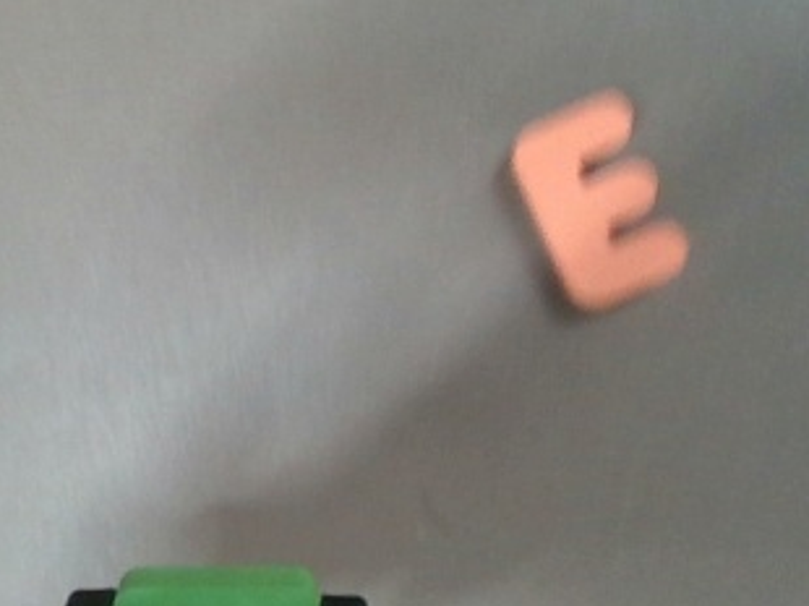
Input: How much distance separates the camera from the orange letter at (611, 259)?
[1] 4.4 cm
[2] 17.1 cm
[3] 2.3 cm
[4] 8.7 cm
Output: [2]
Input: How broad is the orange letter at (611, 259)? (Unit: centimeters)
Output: 2.1 cm
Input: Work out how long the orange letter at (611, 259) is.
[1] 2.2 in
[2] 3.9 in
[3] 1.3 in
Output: [3]
